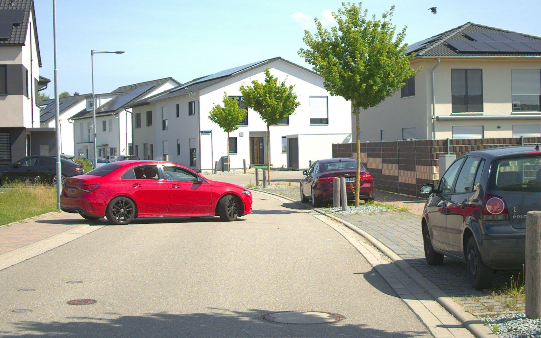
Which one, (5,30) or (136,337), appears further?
(5,30)

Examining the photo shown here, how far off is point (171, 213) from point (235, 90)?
51151mm

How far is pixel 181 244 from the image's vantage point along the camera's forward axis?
16.3 metres

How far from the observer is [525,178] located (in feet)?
32.5

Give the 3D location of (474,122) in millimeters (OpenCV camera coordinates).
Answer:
(9870, -2047, 46350)

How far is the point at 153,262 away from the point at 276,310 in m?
4.53

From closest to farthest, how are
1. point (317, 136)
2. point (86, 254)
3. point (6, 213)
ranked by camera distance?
1. point (86, 254)
2. point (6, 213)
3. point (317, 136)

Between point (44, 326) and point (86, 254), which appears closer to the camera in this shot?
point (44, 326)

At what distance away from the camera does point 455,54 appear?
45.4m

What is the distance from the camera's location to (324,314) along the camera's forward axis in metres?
9.07

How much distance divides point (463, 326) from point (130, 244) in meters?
8.83

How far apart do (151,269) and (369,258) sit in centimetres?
329

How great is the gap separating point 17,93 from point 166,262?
31.6m

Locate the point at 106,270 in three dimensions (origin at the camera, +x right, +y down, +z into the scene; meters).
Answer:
(-2.09, 1.34, 12.49)

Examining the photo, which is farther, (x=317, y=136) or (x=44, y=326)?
(x=317, y=136)

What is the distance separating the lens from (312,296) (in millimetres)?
10127

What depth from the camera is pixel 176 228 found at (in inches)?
783

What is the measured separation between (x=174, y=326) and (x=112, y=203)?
41.9ft

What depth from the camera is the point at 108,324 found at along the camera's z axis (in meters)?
8.49

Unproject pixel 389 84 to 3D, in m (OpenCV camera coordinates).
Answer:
(3.21, -2.13, 25.61)

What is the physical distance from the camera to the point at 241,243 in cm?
1656

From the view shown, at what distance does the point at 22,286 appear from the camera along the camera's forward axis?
36.0ft

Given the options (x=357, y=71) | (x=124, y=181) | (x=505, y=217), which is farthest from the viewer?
(x=357, y=71)
